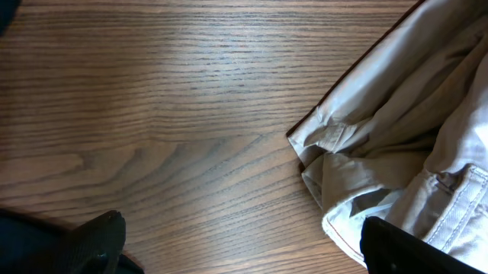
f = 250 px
**Question:** Distance between end-effector fingertips and the pale beige garment located at (363, 141)? Measure in centimeters. Use a full sentence.
**Answer:** The straight-line distance between the gripper tips and the pale beige garment located at (363, 141) is 17.0 centimeters.

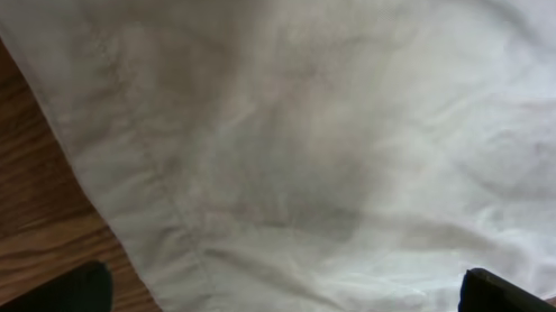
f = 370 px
**Question:** Distance between end-effector fingertips and the pale beige garment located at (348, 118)? Measure in centimeters. Use a full sentence.
**Answer:** The straight-line distance between the gripper tips and the pale beige garment is 8.5 centimeters.

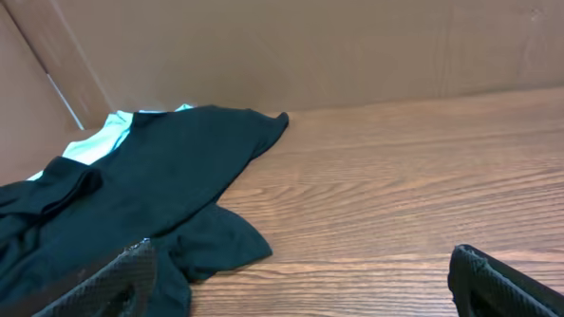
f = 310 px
**Question:** Distance between end-effector fingertips and the black garment located at (79, 213)? Measure in centimeters. Use a full sentence.
**Answer:** The straight-line distance between the gripper tips and the black garment located at (79, 213) is 33.3 centimeters.

